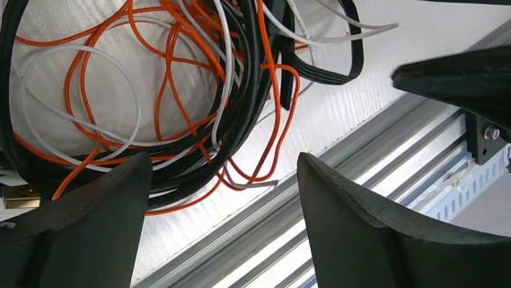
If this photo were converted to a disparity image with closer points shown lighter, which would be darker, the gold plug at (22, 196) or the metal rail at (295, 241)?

The metal rail

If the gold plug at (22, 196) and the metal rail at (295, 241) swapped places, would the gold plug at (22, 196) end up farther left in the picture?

No

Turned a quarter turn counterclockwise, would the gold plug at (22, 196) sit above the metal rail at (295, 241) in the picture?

No

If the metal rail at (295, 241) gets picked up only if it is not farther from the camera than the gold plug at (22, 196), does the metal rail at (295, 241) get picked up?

No

